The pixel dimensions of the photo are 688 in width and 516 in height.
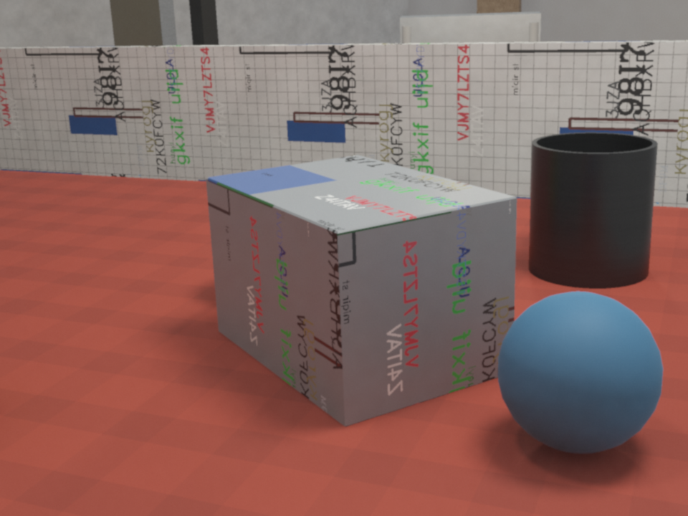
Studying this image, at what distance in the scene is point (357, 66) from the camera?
1058 mm

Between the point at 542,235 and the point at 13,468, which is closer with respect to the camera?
the point at 13,468

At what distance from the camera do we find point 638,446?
37.6 centimetres

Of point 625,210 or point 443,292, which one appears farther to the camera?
point 625,210

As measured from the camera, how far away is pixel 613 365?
0.339 meters

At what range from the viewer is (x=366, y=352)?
1.304ft

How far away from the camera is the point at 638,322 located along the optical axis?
35.5 cm

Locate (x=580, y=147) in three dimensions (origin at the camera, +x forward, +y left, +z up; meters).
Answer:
(0.615, -0.164, 0.076)

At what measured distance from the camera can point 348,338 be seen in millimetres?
390

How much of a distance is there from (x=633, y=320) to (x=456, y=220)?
9.3 cm

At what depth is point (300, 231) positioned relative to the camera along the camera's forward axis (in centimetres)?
40.3

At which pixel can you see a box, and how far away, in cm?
[364, 280], 38.7 cm

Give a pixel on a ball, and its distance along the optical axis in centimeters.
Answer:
(580, 372), 33.9 centimeters

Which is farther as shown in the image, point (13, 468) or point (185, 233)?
point (185, 233)

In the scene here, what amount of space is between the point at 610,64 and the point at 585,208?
45.6 cm

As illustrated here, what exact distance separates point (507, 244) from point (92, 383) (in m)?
0.221

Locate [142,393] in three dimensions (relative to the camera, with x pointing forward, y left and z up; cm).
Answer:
(44.4, 10.0, -6.7)

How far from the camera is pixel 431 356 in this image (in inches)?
16.46

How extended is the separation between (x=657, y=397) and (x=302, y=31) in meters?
3.781
